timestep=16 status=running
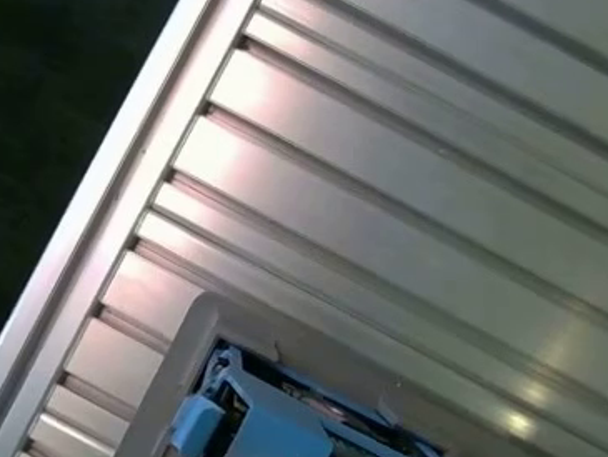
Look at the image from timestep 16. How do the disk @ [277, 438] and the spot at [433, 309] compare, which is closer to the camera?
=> Going with the disk @ [277, 438].
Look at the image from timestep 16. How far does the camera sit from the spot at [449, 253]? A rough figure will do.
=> Somewhere near 352 mm.
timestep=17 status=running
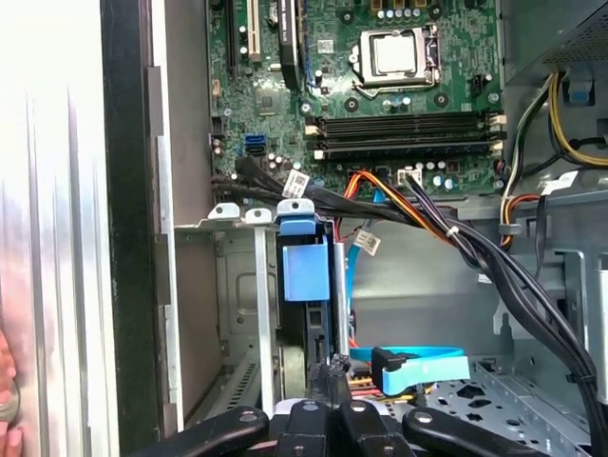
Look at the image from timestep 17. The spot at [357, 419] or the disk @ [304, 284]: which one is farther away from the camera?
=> The disk @ [304, 284] is more distant.
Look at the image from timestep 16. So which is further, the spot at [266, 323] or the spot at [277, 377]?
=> That would be the spot at [266, 323].
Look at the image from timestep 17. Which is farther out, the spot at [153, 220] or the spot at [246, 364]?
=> It's the spot at [246, 364].
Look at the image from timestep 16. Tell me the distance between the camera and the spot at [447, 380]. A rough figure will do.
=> It's 350 mm away.
